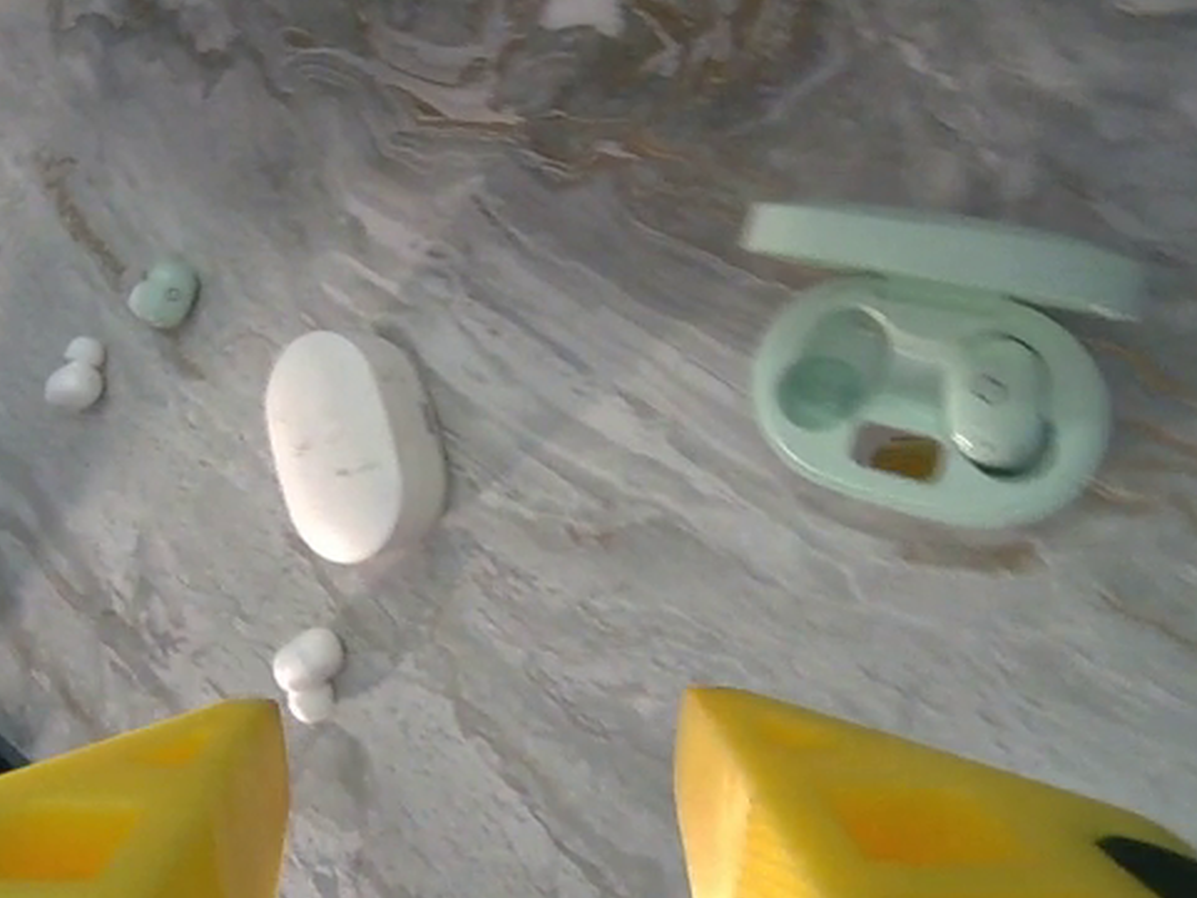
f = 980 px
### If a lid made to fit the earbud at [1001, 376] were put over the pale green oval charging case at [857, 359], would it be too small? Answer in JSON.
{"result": "yes"}

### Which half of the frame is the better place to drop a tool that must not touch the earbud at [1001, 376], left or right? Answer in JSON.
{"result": "left"}

